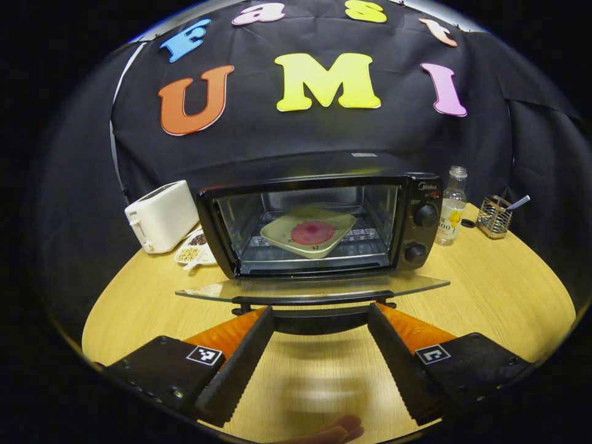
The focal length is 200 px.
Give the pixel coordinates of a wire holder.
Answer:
(493,217)

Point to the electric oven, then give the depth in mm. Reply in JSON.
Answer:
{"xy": [325, 225], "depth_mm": 370}

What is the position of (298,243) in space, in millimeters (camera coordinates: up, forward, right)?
(-40, 327, 4)

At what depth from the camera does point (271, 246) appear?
339mm

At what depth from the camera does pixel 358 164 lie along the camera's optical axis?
277 millimetres

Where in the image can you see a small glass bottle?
(452,206)

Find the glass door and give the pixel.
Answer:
(313, 287)

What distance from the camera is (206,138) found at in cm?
54.9

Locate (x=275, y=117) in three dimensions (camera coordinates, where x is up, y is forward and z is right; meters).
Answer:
(0.365, 0.529, -0.075)

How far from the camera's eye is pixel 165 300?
294 mm

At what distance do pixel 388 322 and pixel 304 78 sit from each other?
69.5 cm

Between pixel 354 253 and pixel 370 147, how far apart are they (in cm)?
42.4

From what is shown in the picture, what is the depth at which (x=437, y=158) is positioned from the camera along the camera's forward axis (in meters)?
0.525

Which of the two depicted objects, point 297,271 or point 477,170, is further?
point 477,170

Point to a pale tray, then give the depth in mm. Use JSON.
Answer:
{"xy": [285, 238], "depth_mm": 345}

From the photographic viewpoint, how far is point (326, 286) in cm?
29.7

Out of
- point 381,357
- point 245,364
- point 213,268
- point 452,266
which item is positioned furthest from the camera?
point 213,268

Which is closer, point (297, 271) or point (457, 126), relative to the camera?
point (297, 271)

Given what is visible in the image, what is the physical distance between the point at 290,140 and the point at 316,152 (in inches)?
3.62

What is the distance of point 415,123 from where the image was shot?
479 millimetres

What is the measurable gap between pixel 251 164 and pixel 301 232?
1.160 ft

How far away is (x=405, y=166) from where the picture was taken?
253 millimetres

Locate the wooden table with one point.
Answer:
(504, 290)
